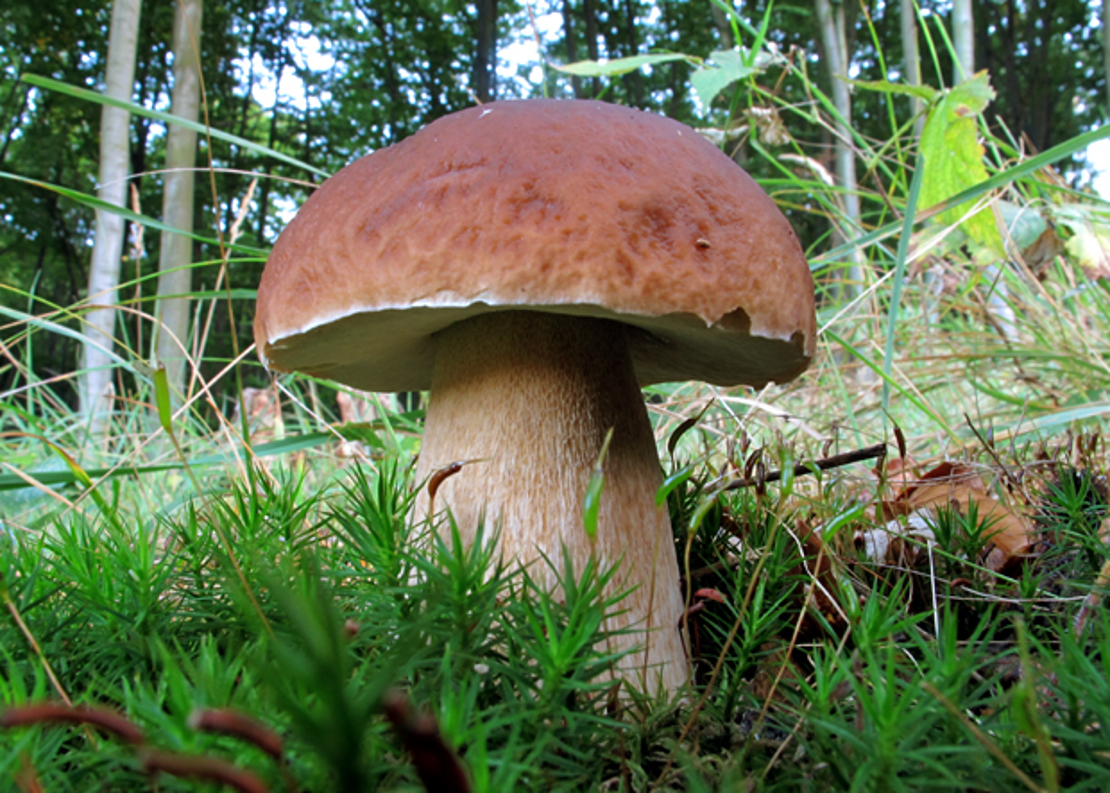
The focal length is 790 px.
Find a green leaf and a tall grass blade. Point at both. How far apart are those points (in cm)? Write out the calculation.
Green leaf: pixel (958, 158), depth ≈ 29.0 cm
Tall grass blade: pixel (901, 274), depth ≈ 26.7 cm
Offset in the image plane ≈ 5.6 cm
Depth offset = 29.0 - 26.7 = 2.3 cm
Distance = √(offset in the image plane² + depth offset²) = √(5.6² + 2.3²) = 6.1 cm
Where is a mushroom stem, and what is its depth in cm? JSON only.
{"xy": [550, 466], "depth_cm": 21.1}
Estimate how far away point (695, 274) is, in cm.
17.6
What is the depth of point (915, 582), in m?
0.223
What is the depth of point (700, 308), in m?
0.176
